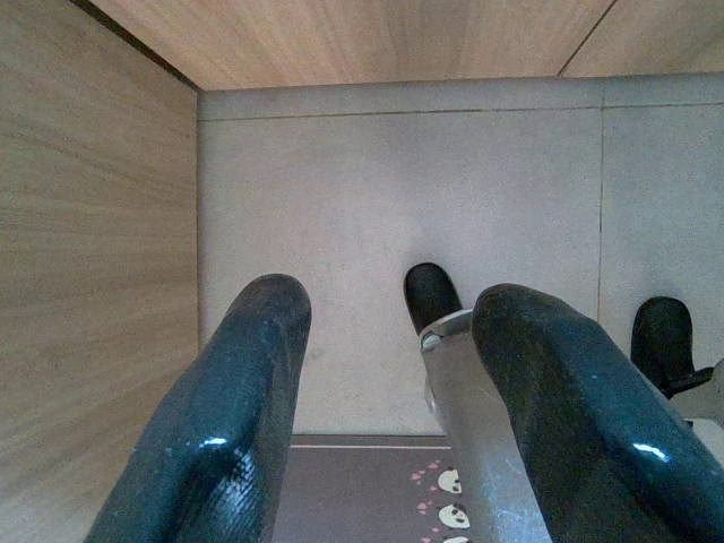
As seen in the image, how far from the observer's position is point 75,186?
429 millimetres

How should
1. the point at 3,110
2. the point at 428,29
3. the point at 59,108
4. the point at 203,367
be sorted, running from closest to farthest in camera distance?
the point at 203,367
the point at 3,110
the point at 59,108
the point at 428,29

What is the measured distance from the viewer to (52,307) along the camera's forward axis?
16.11 inches

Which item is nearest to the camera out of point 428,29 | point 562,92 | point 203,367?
point 203,367

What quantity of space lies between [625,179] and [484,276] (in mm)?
230

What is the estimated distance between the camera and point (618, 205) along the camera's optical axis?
2.044ft

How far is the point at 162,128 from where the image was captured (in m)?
0.566

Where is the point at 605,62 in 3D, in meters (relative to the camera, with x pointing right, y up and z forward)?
(0.284, 0.245, 0.539)

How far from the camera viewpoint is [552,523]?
7.2cm

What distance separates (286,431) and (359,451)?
2.110 ft

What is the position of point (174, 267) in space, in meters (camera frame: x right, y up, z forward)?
(-0.254, 0.003, 0.609)

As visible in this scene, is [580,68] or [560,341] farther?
[580,68]

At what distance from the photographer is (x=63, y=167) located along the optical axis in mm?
416

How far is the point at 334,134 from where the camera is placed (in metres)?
0.652

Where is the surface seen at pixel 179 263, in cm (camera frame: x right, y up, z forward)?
(-25.2, 0.9, 61.8)

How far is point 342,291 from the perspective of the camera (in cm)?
66.5

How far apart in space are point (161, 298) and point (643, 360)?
63.9 cm

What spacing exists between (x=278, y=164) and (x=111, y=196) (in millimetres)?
242

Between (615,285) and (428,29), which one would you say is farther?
(615,285)

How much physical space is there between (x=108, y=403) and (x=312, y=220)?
1.120ft

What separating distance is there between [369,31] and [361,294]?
342 millimetres

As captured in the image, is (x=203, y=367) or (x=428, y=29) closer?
(x=203, y=367)

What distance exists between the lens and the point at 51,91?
0.398m
